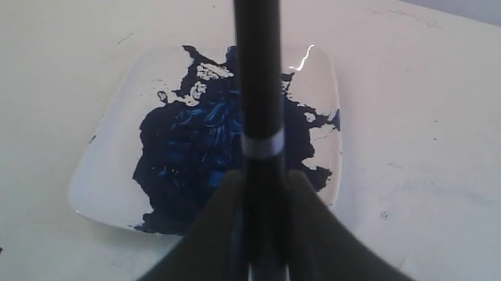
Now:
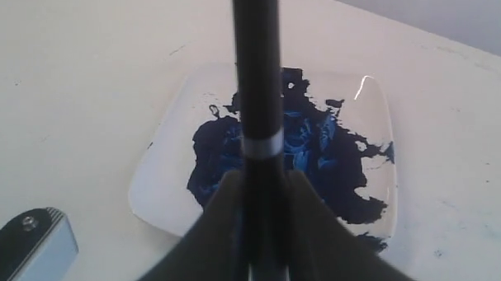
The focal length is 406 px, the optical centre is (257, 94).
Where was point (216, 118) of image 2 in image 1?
[164, 104]
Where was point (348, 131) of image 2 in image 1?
[298, 103]
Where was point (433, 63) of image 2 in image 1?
[383, 26]
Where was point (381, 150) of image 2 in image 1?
[329, 119]
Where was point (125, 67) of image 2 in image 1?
[71, 61]
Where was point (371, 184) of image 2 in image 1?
[318, 154]
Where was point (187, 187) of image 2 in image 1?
[133, 177]
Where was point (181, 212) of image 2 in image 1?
[128, 203]
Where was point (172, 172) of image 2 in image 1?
[118, 164]
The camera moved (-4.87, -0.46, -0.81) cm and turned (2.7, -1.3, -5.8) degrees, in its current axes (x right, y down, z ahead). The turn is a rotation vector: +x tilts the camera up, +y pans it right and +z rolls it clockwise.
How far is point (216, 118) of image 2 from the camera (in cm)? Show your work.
Same point in image 1: (164, 104)
Lens distortion: small
Corrected for the turn = (164, 104) rotated by (-2.7, 1.3, 5.8) degrees = (172, 114)
Parallax in x = 172 - 216 = -44 px
Pixels from centre = 172 - 257 = -85 px
Depth = (focal length * move right - pixels from centre * move ahead) / parallax = (406 * (-4.87) - (-85) * (-0.81)) / (-44) = (-1977.22 - 68.85) / (-44) = -2046.07 / (-44) = 46.5 cm
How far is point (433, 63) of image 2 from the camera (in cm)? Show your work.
Same point in image 1: (383, 26)
Lens distortion: small
Corrected for the turn = (383, 26) rotated by (-2.7, 1.3, 5.8) degrees = (398, 59)
Parallax in x = 398 - 433 = -35 px
Pixels from centre = 398 - 257 = 141 px
Depth = (focal length * move right - pixels from centre * move ahead) / parallax = (406 * (-4.87) - 141 * (-0.81)) / (-35) = (-1977.22 - (-114.21)) / (-35) = -1863.01 / (-35) = 53.2 cm
